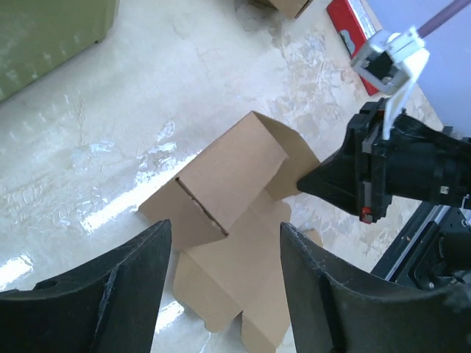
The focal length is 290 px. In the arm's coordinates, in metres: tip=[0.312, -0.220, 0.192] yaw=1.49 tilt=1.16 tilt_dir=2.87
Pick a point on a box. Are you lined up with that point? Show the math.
Box: pixel (223, 205)
Where the gripper would land if it went straight down: (161, 243)
Error right in the image ≈ 0.028 m
Error up in the image ≈ 0.026 m
Image right, in the arm's axes = (cos(yaw), sin(yaw)) = (cos(1.49), sin(1.49)) = (0.081, 0.997)
Image up, in the arm's axes = (-sin(yaw), cos(yaw)) = (-0.997, 0.081)
Move = error right × image right + error up × image up = 0.028 × (0.081, 0.997) + 0.026 × (-0.997, 0.081) = (-0.024, 0.030) m
Goal = tip + move = (0.312, -0.220) + (-0.024, 0.030) = (0.288, -0.190) m
Distance to move = √((-0.024)² + 0.030²) = 0.038 m
Lined up (within 0.02 m)? 0.038 ≥ 0.02, so no
